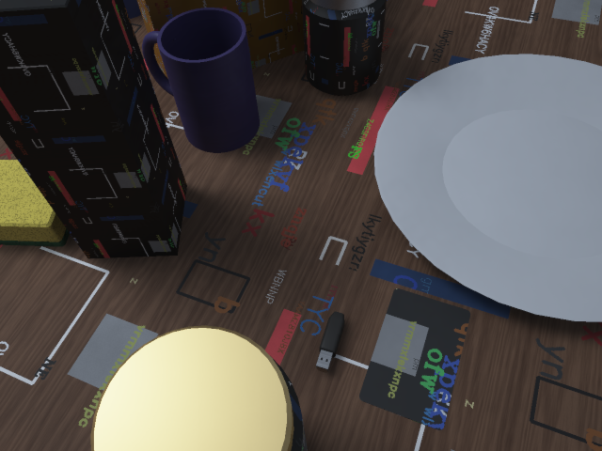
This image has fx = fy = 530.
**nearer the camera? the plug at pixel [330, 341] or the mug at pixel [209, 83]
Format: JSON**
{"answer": "plug"}

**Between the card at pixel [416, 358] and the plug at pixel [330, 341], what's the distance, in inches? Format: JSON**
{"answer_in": 2.3}

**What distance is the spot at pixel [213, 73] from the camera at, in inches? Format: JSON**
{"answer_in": 15.8}

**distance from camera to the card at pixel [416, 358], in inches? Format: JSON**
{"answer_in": 14.0}

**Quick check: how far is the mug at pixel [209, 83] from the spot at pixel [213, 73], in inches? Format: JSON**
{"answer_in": 0.4}

